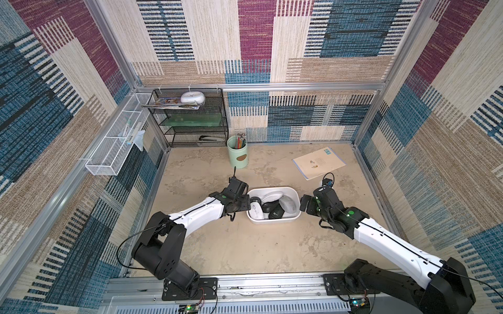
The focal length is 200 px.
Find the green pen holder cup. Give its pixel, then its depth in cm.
(238, 146), 103.3 cm
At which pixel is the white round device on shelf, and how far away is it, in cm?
(190, 97), 91.2 cm
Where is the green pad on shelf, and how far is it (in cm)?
(172, 120), 100.7 cm
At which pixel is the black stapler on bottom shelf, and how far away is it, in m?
(203, 138), 1.117 m
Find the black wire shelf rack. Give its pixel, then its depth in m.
(191, 117), 1.096 m
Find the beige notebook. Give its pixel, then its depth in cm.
(312, 165), 112.2 cm
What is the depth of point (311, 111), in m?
1.111
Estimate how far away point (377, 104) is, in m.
1.033
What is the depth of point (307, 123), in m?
1.166
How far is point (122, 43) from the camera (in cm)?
81.0
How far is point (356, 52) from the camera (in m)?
0.859
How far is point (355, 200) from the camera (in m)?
0.985
